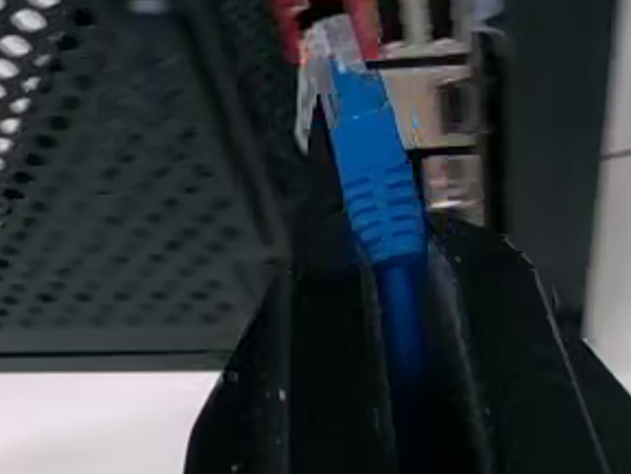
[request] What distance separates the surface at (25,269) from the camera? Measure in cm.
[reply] The surface at (25,269) sits about 21.7 centimeters away.
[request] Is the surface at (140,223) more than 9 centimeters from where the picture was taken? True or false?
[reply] true
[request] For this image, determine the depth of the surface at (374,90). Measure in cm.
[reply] I'd estimate 10.3 centimeters.
